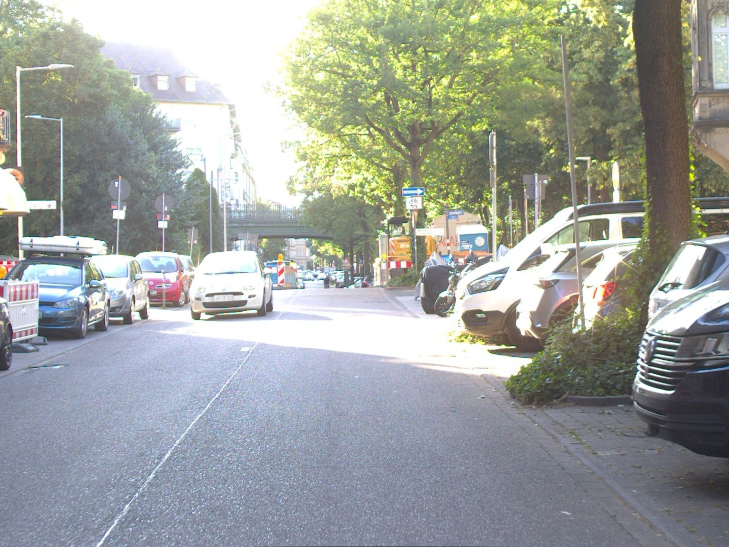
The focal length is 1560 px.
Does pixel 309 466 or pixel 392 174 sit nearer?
pixel 309 466

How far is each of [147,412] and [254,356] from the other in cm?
725

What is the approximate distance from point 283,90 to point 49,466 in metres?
43.8

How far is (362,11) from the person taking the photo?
180 feet

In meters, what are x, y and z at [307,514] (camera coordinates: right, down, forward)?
(-0.34, 1.41, 9.16)

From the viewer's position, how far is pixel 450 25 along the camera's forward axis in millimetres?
50874

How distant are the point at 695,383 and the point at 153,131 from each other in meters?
65.7

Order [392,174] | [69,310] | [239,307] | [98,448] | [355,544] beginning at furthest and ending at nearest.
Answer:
[392,174], [239,307], [69,310], [98,448], [355,544]

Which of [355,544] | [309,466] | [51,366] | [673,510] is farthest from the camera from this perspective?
[51,366]

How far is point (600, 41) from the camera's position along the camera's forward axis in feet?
207

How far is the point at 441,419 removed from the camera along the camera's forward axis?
13.9m

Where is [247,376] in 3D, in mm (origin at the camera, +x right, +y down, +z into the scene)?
(-1414, 1229, 18808)

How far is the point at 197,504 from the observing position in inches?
376

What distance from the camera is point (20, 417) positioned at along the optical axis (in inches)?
591

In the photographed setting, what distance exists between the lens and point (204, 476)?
34.7 ft

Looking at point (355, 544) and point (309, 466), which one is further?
point (309, 466)

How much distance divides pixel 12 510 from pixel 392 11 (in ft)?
153

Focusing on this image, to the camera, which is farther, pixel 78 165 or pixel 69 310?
pixel 78 165

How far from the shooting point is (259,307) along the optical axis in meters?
35.0

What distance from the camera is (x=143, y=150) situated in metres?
73.2

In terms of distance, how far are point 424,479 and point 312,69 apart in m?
42.6

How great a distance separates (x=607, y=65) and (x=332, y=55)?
14555mm

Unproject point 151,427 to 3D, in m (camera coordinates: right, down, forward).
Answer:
(-1.86, 1.34, 13.67)
